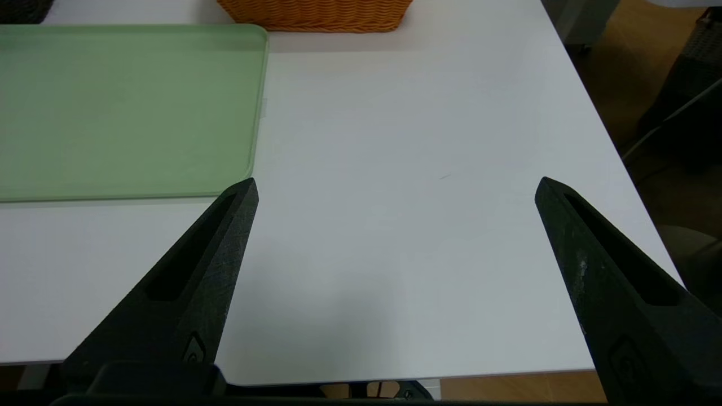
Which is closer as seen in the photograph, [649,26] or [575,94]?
[575,94]

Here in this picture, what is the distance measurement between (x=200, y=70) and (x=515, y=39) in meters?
0.418

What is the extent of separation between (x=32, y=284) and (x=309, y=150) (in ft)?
0.892

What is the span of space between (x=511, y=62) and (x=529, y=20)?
106 mm

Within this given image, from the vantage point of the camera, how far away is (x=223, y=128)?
40.2cm

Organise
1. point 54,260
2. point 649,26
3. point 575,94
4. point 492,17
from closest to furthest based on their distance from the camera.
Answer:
point 54,260, point 575,94, point 492,17, point 649,26

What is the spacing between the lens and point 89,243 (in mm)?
333

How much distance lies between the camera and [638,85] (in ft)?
5.457

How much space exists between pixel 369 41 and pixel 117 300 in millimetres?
412

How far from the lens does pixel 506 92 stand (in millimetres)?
447

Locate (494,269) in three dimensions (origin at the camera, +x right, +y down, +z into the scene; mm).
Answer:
(117, 58, 329)

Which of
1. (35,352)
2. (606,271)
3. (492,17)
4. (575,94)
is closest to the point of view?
(606,271)

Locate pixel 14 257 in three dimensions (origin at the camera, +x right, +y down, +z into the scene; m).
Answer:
(-0.312, 0.046, 0.324)

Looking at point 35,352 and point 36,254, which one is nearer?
point 35,352

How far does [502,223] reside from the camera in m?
0.354

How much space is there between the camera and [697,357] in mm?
61

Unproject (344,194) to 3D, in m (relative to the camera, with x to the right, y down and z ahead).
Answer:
(-0.019, -0.011, 0.366)

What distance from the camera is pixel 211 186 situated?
365 mm

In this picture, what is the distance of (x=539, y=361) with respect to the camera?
290 mm

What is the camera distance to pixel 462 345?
0.968 feet

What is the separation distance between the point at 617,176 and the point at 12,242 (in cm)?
59.7

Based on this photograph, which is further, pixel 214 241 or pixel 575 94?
pixel 575 94

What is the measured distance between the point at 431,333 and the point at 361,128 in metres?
0.228
